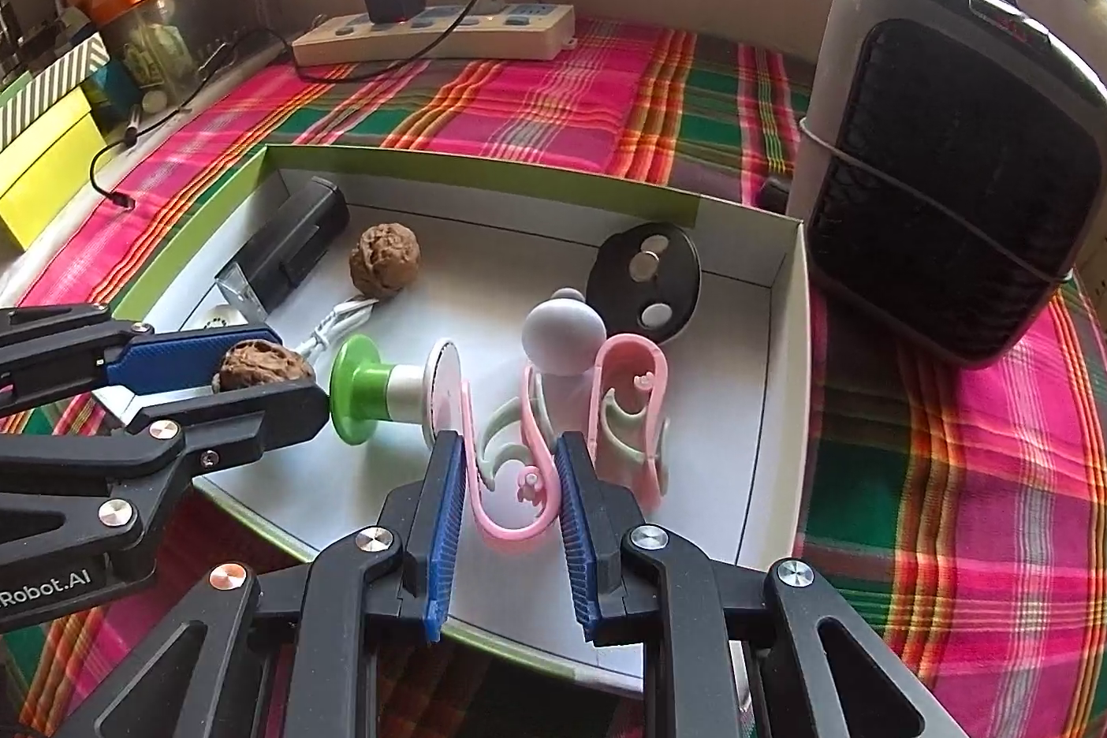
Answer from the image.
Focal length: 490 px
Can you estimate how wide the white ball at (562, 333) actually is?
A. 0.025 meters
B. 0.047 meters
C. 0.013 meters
A
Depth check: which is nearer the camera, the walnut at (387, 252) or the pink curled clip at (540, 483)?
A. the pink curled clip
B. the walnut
A
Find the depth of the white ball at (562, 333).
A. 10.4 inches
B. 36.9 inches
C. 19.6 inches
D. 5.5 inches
D
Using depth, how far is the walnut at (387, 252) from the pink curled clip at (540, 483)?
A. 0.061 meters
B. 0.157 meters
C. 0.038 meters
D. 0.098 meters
D
